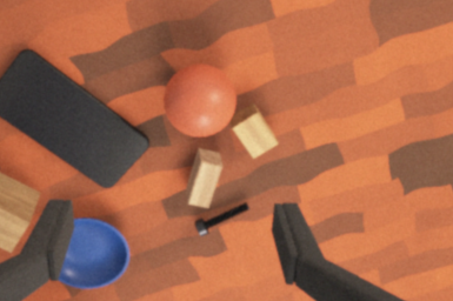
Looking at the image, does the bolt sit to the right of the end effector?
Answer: yes
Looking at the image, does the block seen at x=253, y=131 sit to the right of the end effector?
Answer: yes
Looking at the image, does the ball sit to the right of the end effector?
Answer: yes
